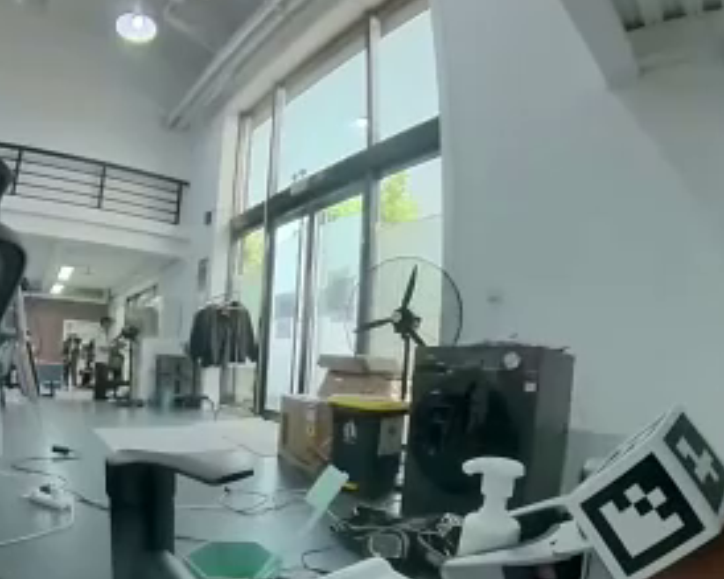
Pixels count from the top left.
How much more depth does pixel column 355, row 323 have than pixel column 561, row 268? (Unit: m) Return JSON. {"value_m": 1.46}
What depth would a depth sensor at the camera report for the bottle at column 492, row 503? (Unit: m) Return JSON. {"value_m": 0.30}
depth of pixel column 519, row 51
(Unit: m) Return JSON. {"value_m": 2.82}
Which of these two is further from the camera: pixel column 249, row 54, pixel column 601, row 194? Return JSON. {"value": "pixel column 249, row 54"}
